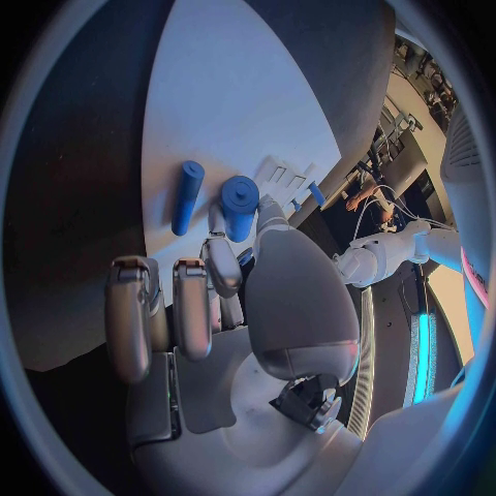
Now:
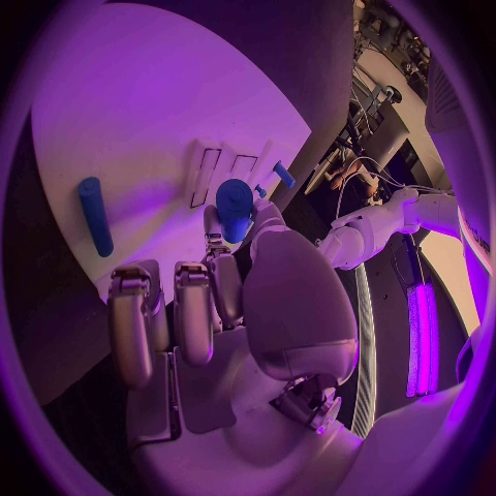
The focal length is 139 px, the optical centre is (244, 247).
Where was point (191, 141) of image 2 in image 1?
[265, 157]
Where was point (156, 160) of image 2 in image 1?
[240, 165]
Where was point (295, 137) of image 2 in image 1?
[328, 162]
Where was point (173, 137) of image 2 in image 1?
[257, 150]
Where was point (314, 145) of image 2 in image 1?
[340, 168]
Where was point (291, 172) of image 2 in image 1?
[322, 191]
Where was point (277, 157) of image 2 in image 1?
[313, 177]
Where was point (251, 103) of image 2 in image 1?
[310, 135]
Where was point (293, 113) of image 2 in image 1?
[333, 143]
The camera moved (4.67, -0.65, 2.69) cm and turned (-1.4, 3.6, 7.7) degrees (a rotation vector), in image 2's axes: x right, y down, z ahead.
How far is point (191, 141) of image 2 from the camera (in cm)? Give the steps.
Match in image 1: (265, 157)
Lens distortion: too large to triangulate
Depth ≈ 9.5 cm
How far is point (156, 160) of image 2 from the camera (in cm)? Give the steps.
Match in image 1: (240, 165)
Lens distortion: too large to triangulate
Depth ≈ 8.3 cm
